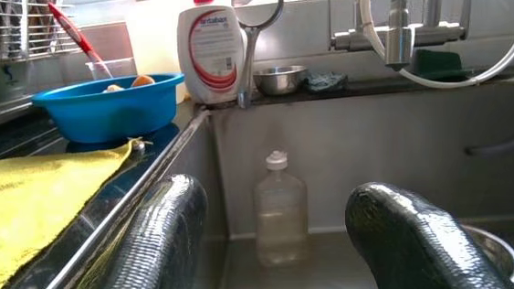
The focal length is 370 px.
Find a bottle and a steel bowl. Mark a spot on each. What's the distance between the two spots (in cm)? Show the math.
Bottle: at (281, 194), depth ≈ 51.5 cm
Steel bowl: at (275, 81), depth ≈ 52.3 cm
Gap across the image ≈ 16.1 cm
Depth gap = 52.3 - 51.5 = 0.8 cm
Total distance = √(gap across the image² + depth gap²) = √(16.1² + 0.8²) = 16.1 cm
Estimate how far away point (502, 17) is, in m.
0.521
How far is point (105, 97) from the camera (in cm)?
35.6
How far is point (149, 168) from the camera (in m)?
0.307
